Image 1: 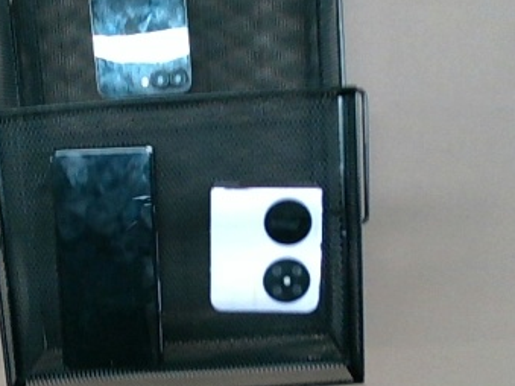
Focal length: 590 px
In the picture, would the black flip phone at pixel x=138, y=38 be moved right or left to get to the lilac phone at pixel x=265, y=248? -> Right
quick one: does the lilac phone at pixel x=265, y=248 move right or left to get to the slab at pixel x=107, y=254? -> Left
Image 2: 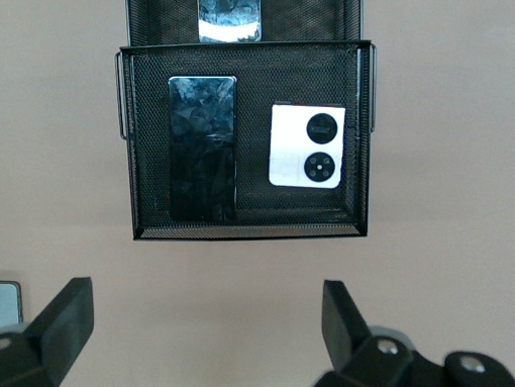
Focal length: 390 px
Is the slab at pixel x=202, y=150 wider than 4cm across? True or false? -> True
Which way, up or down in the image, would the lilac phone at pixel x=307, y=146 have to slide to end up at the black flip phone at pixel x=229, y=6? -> Up
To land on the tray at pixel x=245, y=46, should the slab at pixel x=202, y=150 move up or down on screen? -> Up
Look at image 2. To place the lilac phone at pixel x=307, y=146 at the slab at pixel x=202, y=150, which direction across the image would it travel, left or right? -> Left
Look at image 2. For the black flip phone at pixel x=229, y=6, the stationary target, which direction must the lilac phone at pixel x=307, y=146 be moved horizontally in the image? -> Left
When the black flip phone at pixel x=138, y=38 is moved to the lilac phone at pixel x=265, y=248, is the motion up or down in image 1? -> Down
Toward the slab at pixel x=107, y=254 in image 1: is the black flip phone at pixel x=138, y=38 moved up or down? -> Down
